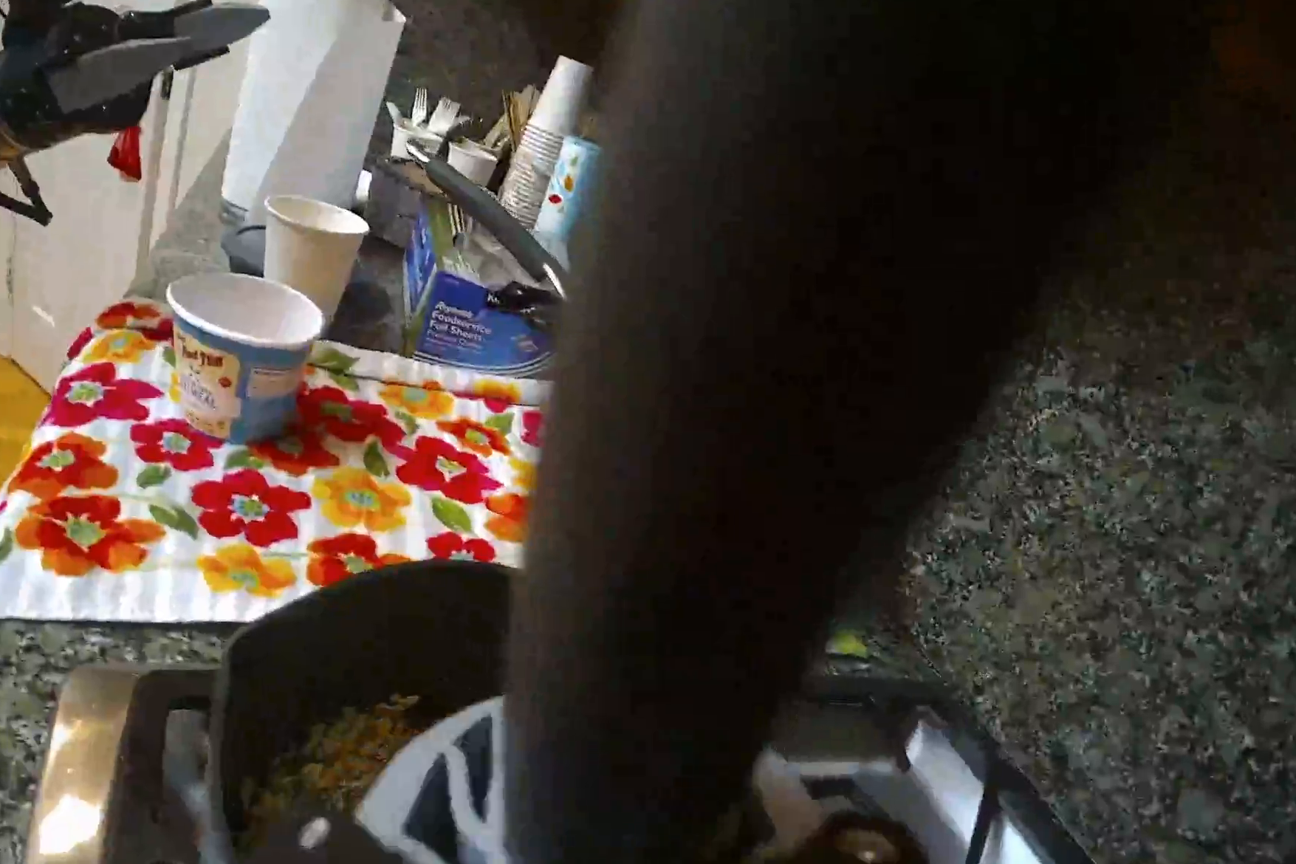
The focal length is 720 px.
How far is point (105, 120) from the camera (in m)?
0.38
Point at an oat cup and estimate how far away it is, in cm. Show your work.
Position in the image: (242, 357)
Edge pixels: (172, 363), (310, 353)
Span in the image = sqrt((310 - 172)**2 + (363 - 353)**2) = 138 px
Actual span ~ 8.7 cm
Distance from the camera = focal length * actual span / span in the image = 720 * 8.7 / 138 = 45.4 cm
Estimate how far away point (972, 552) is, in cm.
52.9
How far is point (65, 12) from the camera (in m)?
0.34
